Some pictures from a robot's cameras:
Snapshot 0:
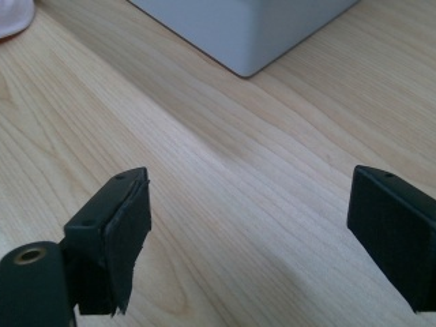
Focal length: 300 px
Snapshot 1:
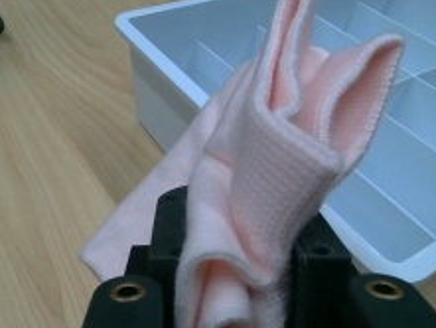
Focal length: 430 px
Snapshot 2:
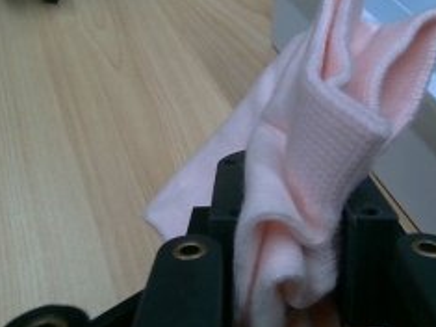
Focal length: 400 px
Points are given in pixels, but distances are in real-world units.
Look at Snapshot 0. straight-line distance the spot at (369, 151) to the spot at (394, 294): 7cm
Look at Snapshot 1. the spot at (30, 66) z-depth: 38cm
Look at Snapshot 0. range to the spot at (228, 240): 14cm
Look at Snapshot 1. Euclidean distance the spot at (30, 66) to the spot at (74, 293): 24cm
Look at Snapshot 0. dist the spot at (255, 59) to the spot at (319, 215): 9cm
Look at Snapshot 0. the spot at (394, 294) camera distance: 12cm
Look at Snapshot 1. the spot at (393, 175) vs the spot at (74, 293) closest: the spot at (74, 293)
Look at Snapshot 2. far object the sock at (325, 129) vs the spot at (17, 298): the spot at (17, 298)
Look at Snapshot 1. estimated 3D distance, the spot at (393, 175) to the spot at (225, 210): 24cm
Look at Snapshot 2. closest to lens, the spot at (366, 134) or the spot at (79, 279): the spot at (366, 134)
